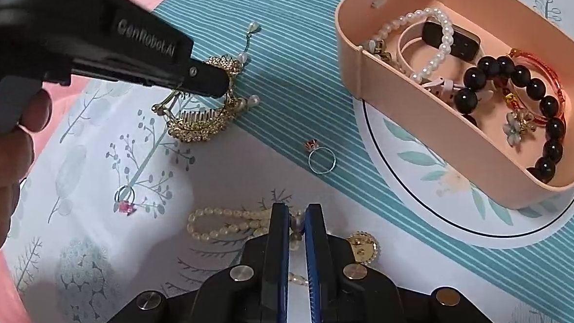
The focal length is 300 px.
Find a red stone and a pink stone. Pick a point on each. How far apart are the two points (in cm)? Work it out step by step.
Red stone: at (320, 155), depth ≈ 18.4 cm
Pink stone: at (125, 200), depth ≈ 19.4 cm
Gap across the image ≈ 14.5 cm
Depth gap = 19.4 − 18.4 = 1.0 cm
Distance = √(gap across the image² + depth gap²) = √(14.5² + 1.0²) = 14.5 cm
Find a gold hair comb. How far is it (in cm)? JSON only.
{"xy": [203, 108], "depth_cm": 21.4}
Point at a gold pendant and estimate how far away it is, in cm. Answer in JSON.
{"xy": [362, 245], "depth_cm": 15.4}
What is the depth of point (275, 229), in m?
0.105
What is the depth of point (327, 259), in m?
0.088
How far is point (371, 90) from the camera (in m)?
0.178
